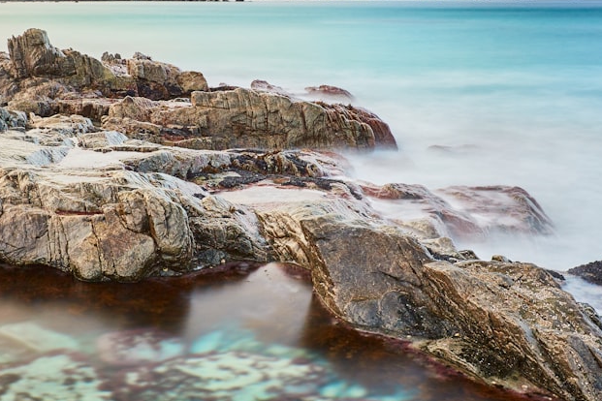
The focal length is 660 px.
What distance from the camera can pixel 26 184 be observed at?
12.5 m

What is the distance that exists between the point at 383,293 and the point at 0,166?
8.16 meters

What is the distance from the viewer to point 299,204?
44.1 ft

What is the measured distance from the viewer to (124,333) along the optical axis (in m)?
10.3

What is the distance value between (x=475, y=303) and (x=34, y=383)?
20.7 feet

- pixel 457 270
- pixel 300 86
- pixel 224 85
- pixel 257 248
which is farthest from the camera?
pixel 300 86

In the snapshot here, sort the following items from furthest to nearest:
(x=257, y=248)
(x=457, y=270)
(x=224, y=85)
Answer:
1. (x=224, y=85)
2. (x=257, y=248)
3. (x=457, y=270)

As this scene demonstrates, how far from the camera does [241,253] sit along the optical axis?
43.4 ft

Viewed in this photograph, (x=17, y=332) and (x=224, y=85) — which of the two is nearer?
(x=17, y=332)

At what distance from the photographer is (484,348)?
32.5 ft

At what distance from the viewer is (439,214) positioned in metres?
16.0

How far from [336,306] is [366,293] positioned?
550 millimetres

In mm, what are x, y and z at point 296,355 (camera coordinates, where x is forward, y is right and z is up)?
(9947, -90, -2298)

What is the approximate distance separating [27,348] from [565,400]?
295 inches

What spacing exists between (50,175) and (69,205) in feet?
3.72

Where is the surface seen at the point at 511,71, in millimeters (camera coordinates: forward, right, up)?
(50759, 15716, 9797)

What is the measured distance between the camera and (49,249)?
1214 centimetres

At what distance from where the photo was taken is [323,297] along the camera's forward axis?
11.6 m

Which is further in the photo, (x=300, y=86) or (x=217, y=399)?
(x=300, y=86)

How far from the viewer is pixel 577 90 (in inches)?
1672

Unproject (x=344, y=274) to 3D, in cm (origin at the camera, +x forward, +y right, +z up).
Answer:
(1138, 72, -125)

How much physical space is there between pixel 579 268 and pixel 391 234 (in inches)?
166

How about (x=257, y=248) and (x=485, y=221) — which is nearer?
(x=257, y=248)
